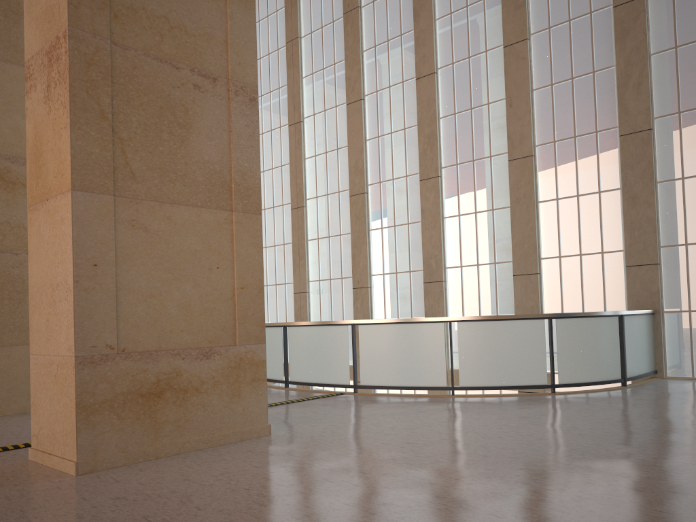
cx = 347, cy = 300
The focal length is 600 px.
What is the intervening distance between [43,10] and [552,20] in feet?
47.3

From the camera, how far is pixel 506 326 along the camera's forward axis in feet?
43.5

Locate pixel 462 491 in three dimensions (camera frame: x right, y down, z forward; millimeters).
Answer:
(1167, 1950, 6131)

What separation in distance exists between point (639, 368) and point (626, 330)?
3.90ft

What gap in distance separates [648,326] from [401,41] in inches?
507

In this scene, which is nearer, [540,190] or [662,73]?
[662,73]

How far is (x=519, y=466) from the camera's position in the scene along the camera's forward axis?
706 cm

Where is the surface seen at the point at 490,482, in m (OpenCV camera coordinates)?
(1.52, 1.95, 6.42)

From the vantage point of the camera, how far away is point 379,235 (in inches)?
865

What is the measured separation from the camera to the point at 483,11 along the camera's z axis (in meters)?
19.0

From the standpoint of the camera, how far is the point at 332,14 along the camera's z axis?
77.2ft

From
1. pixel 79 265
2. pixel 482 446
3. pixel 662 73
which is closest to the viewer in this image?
pixel 79 265

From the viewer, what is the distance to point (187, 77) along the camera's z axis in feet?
28.9

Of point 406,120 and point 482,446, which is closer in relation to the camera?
point 482,446

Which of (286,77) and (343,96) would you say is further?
(286,77)

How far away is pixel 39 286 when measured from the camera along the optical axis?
816cm

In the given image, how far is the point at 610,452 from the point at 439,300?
41.2 ft

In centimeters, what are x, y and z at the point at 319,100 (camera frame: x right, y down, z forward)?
(-113, -802, 2408)

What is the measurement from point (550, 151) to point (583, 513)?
14.2 m

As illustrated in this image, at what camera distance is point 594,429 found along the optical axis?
9133mm

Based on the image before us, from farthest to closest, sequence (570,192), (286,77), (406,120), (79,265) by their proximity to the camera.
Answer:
1. (286,77)
2. (406,120)
3. (570,192)
4. (79,265)

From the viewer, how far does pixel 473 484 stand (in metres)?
6.37

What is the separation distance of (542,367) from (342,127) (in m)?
13.7
